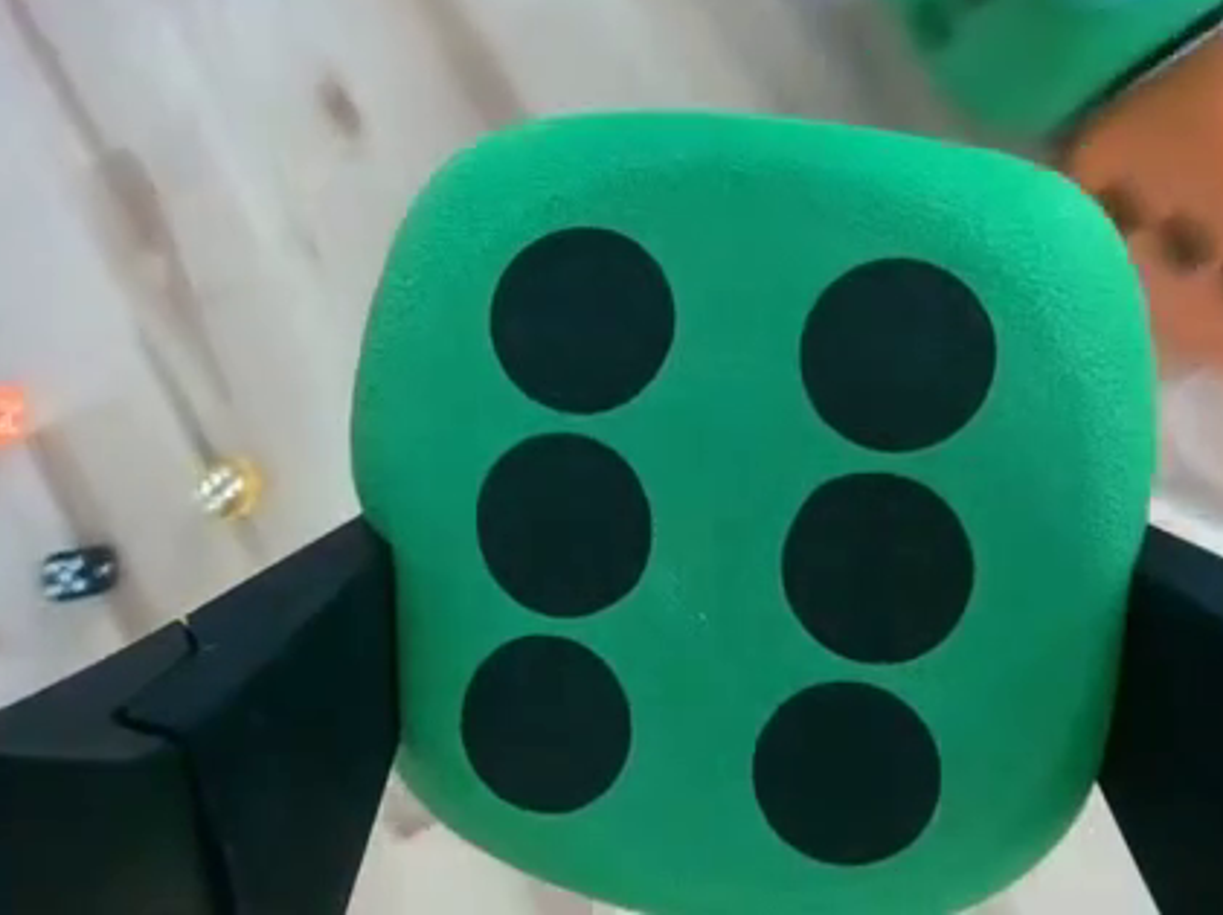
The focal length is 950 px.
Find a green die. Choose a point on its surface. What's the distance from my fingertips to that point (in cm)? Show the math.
Where the fingertips would meet: pixel (746, 552), depth ≈ 10.9 cm
Green die: pixel (748, 498), depth ≈ 8.2 cm
Forward = object depth - fingertip depth = 8.2 - 10.9 = -2.7 cm
Right of the fingertips ≈ -0.2 cm
Down from the fingertips ≈ -0.9 cm
Total distance = sqrt(forward^2 + right^2 + down^2) = sqrt((-2.7)^2 + (-0.2)^2 + (-0.9)^2) = 2.9 cm
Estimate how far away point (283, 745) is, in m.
0.072
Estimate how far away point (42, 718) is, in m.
0.060
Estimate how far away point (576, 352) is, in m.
0.083
